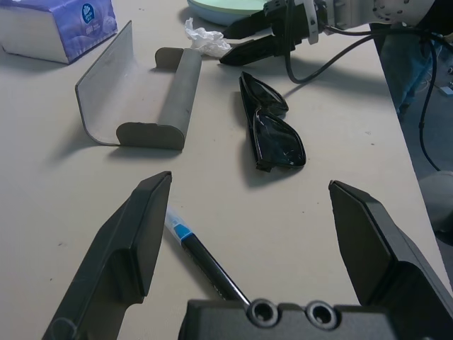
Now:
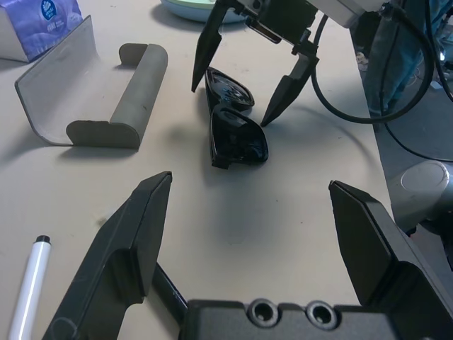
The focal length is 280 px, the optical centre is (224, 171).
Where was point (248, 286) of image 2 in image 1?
[299, 283]
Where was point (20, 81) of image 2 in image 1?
[79, 84]
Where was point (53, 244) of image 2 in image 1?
hidden
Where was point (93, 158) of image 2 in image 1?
[140, 158]
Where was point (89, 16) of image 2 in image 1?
[130, 21]
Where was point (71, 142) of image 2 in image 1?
[118, 142]
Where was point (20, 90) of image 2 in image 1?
[79, 93]
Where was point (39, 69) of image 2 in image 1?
[92, 72]
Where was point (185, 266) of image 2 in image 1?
[238, 263]
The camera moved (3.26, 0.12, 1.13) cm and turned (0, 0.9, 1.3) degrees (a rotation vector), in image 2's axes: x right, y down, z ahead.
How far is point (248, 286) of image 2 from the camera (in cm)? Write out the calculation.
Same point in image 1: (299, 283)
Lens distortion: small
With the camera's turn undone = (299, 283) rotated by (0, -0.9, -1.3) degrees = (297, 281)
Disparity in x = 297 - 248 = 49 px
Pixels from centre = 297 - 224 = 73 px
Depth = (focal length * move right - pixels from centre * move ahead) / disparity = (280 * 3.26 - 73 * 1.13) / 49 = (912.8 - 82.49) / 49 = 830.31 / 49 = 16.9 cm
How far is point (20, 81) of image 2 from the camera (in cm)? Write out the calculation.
Same point in image 1: (79, 84)
Lens distortion: small
With the camera's turn undone = (79, 84) rotated by (0, -0.9, -1.3) degrees = (71, 87)
Disparity in x = 71 - 20 = 51 px
Pixels from centre = 71 - 224 = -153 px
Depth = (focal length * move right - pixels from centre * move ahead) / disparity = (280 * 3.26 - (-153) * 1.13) / 51 = (912.8 - (-172.89)) / 51 = 1085.69 / 51 = 21.3 cm
